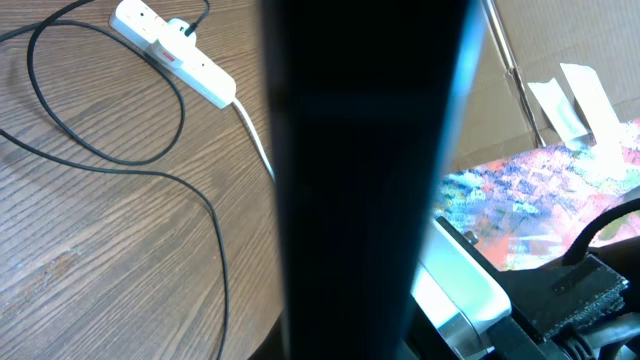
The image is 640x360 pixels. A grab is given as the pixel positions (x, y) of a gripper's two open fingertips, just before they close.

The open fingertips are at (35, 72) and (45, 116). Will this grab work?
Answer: No

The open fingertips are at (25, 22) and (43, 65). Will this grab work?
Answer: Yes

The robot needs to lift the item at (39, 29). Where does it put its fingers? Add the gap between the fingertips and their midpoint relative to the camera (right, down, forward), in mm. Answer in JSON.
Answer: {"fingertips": [[24, 30], [63, 89]], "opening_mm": 63, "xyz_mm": [-280, -122, 326]}

